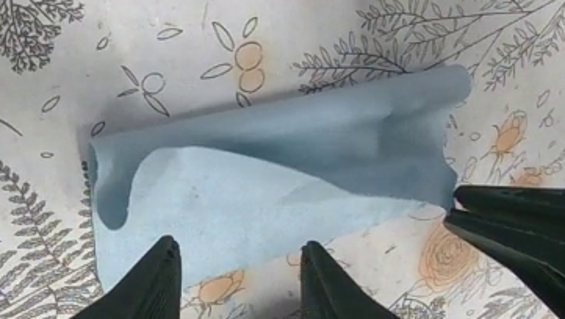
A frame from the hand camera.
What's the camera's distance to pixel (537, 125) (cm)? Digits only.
29.9

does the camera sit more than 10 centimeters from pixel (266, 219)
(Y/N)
Y

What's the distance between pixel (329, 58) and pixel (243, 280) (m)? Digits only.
0.084

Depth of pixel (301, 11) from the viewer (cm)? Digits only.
21.0

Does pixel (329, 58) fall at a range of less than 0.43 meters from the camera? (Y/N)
Y

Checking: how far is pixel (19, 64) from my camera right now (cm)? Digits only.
17.0

